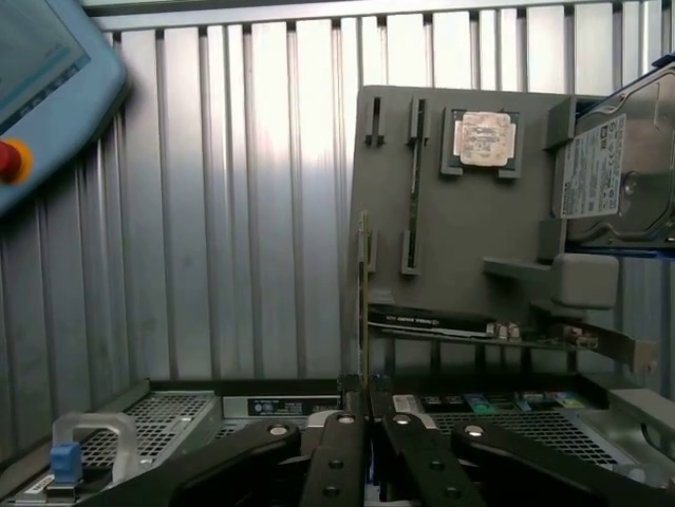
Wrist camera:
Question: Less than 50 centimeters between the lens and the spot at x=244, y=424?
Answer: Yes

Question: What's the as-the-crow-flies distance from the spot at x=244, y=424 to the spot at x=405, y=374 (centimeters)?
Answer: Roughly 14.5 centimeters

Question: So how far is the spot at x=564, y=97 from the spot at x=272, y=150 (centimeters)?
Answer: Roughly 25.4 centimeters

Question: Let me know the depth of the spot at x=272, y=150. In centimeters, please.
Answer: Roughly 37.2 centimeters

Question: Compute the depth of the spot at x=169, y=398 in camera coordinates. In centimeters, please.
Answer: Roughly 36.0 centimeters

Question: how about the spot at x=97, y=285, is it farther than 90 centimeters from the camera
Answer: No

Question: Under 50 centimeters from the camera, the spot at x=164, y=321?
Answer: Yes

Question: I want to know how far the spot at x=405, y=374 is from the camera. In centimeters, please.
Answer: Roughly 36.8 centimeters

